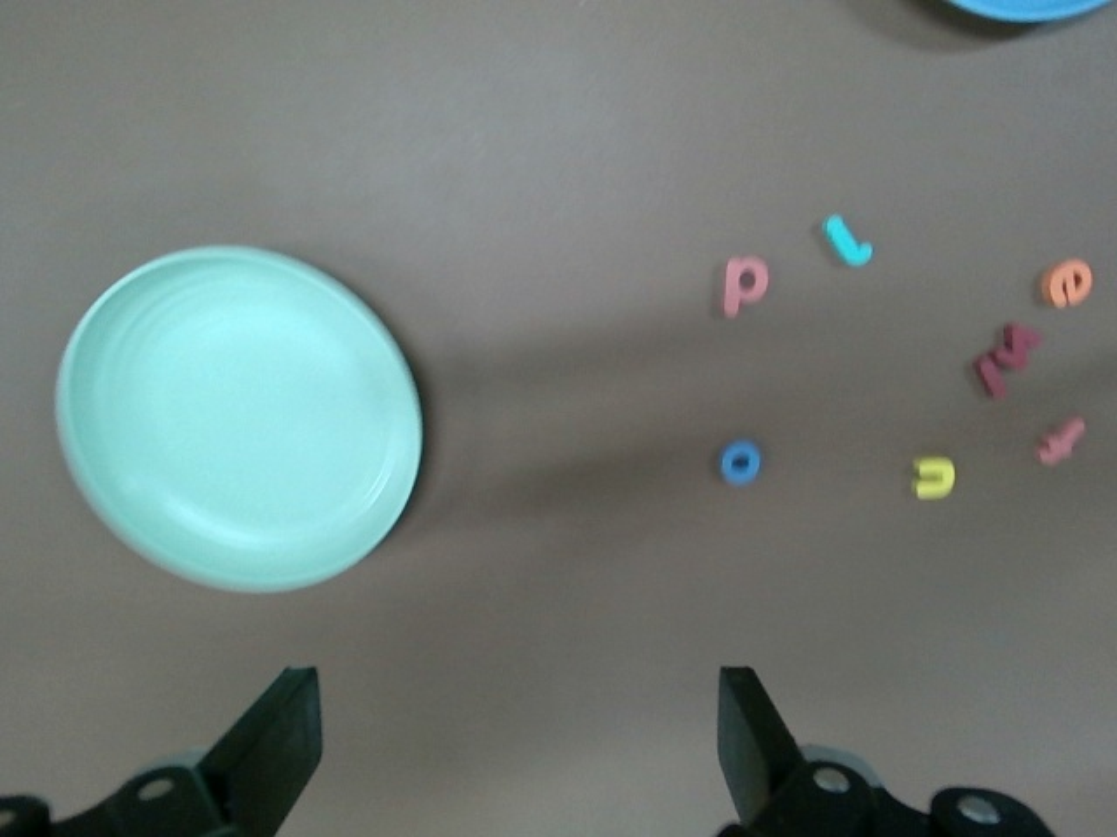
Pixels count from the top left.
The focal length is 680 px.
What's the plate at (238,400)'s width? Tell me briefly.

Probably around 7.7 in.

